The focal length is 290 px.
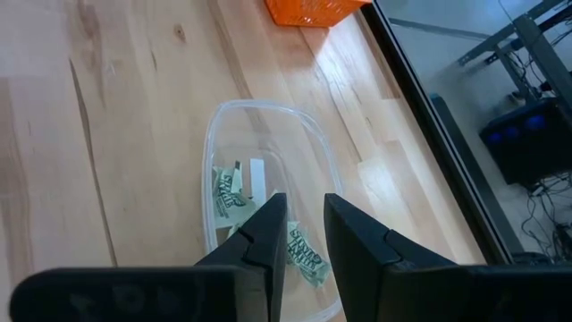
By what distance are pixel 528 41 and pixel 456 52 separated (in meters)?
0.533

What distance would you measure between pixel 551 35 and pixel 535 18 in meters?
0.393

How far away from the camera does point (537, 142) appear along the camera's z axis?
6.481 feet

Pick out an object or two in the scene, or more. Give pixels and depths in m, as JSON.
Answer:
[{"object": "tub", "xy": [267, 142], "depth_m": 0.254}]

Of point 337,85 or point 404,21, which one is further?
point 404,21

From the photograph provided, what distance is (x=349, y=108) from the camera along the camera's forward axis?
324mm

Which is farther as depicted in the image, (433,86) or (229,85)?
(433,86)

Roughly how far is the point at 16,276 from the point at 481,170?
242.7 cm

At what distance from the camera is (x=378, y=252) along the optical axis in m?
0.067

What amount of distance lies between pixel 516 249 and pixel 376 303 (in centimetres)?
238.8

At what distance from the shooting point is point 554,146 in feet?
6.289

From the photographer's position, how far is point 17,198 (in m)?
0.159

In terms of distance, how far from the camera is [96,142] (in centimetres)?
18.9

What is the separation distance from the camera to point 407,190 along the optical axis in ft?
1.039

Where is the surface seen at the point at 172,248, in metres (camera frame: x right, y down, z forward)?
(-0.073, 0.057, 0.186)

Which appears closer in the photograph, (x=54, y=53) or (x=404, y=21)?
(x=54, y=53)

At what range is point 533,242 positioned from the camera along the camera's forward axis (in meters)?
1.985

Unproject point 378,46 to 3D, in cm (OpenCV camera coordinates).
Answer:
(12.9, -15.6, 40.2)
